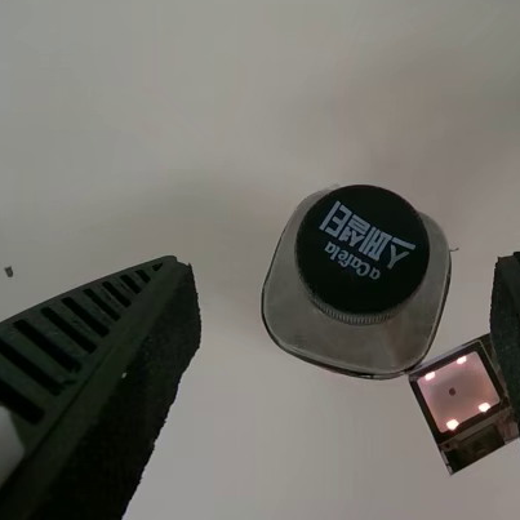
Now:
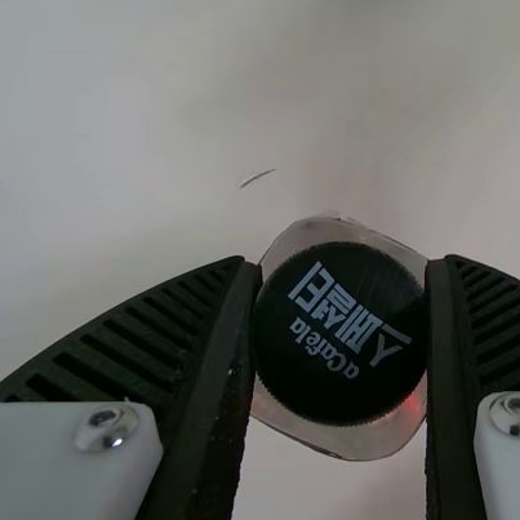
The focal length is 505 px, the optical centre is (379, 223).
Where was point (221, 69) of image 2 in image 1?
[431, 128]
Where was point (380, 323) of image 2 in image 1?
moved
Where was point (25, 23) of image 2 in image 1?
[261, 37]
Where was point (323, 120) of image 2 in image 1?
[518, 209]
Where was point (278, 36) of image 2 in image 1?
[492, 110]
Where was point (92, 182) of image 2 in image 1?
[285, 209]
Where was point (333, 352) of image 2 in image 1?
moved
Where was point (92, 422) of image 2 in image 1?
on the gripper
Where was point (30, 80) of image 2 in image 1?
[252, 93]
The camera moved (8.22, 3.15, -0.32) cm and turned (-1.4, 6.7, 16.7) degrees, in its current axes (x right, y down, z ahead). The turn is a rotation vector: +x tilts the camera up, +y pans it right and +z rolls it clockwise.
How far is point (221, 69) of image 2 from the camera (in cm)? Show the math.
In image 1: (431, 128)
Lens distortion: small
Without the rotation = (431, 128) rotated by (1.4, -6.7, -16.7) degrees = (341, 113)
Disparity in x = 341 - 221 = 120 px
Pixels from centre = 341 - 379 = -38 px
Depth = (focal length * move right - pixels from centre * move ahead) / disparity = (505 * 8.22 - (-38) * (-0.32)) / 120 = (4151.1 - 12.16) / 120 = 4138.94 / 120 = 34.5 cm
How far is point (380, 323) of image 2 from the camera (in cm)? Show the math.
In image 1: it moved, so can't triangulate
Depth ~ 10.9 cm
